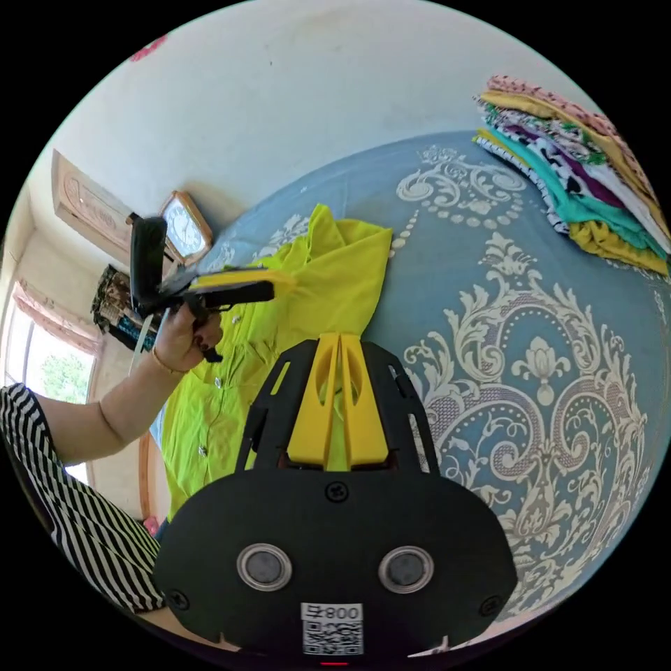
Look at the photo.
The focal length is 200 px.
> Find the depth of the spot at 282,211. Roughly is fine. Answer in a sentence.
The spot at 282,211 sits 44 cm from the camera.
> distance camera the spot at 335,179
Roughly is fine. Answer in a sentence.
The z-distance from the camera to the spot at 335,179 is 38 cm.
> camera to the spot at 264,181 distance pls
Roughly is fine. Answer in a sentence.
Seen from the camera, the spot at 264,181 lies at a depth of 53 cm.
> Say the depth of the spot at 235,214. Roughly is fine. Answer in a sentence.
The spot at 235,214 has a depth from the camera of 67 cm.
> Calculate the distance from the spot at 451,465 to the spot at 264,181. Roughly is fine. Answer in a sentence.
The real-world distance between the spot at 451,465 and the spot at 264,181 is approximately 85 cm.
